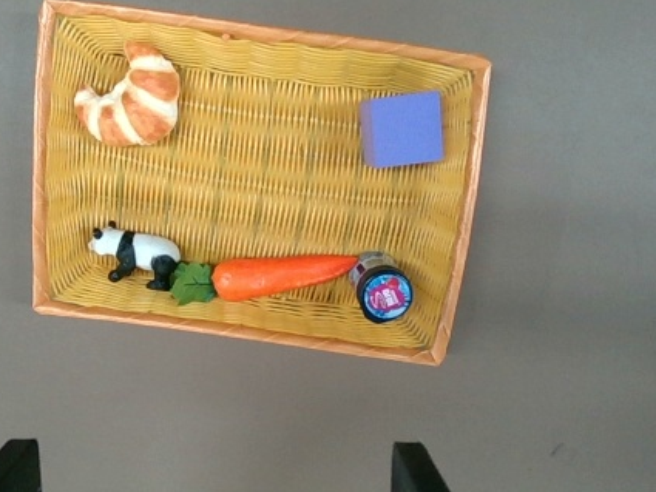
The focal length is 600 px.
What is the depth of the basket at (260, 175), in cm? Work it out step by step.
True size ≈ 39.9 cm
Edge pixels: (34, 153), (473, 211)
Size in the image = √((473 - 34)² + (211 - 153)²) = 443 px
Depth = focal length · true size / size in the image = 600 · 39.9 / 443 = 54.0 cm
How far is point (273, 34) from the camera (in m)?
0.516
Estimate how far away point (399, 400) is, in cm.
64.3
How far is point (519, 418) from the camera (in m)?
0.643
